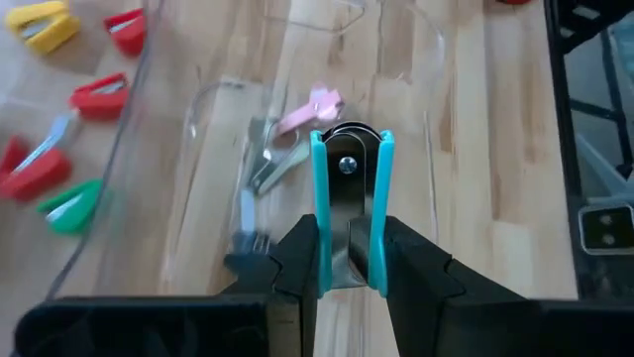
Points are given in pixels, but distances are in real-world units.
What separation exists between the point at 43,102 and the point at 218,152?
0.447ft

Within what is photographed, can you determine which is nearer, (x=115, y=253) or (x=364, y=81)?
(x=115, y=253)

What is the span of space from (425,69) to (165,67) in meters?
0.283

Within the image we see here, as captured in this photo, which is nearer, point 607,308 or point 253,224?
point 607,308

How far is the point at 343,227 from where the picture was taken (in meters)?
0.099

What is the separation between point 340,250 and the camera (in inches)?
3.97

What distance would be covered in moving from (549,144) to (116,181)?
481mm

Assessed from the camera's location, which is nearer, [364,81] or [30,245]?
[30,245]

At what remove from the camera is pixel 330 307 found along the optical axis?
260 millimetres

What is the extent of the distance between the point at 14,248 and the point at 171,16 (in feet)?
0.768

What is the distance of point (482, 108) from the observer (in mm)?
390

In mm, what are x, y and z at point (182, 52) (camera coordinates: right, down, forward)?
(-129, -122, 300)

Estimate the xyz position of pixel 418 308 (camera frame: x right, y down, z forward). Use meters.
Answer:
(0.022, 0.028, 0.070)

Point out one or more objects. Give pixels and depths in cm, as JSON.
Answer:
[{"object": "teal staple remover", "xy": [349, 170], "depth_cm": 9.4}]

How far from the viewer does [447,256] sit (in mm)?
75

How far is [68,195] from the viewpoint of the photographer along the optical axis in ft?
0.743

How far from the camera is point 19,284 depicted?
214 millimetres

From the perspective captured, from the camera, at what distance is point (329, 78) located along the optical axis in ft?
1.094
